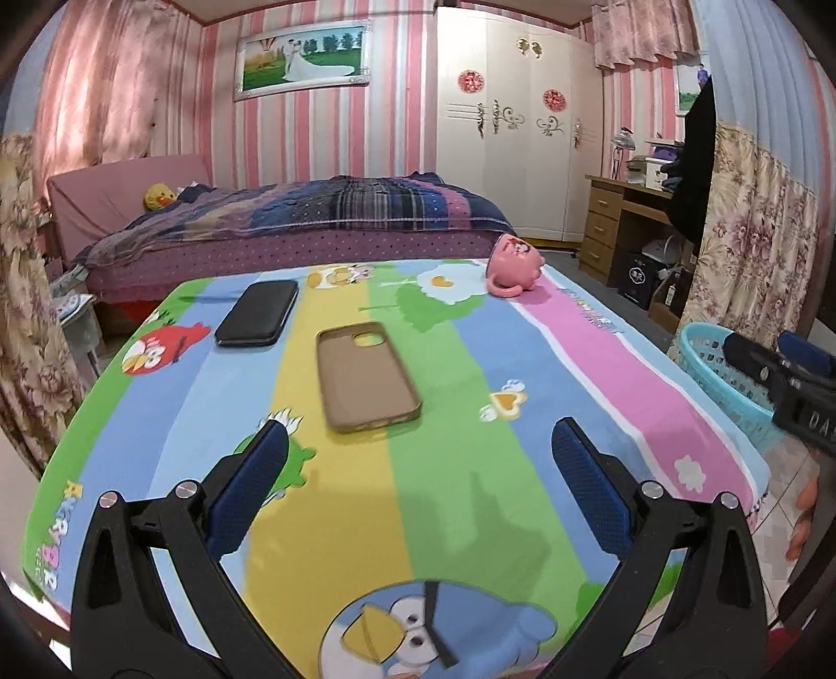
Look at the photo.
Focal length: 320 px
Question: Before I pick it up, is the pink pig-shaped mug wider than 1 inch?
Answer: Yes.

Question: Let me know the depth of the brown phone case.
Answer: Approx. 11.3 inches.

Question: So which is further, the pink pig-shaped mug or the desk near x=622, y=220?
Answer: The desk.

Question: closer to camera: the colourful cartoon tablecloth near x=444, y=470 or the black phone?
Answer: The colourful cartoon tablecloth.

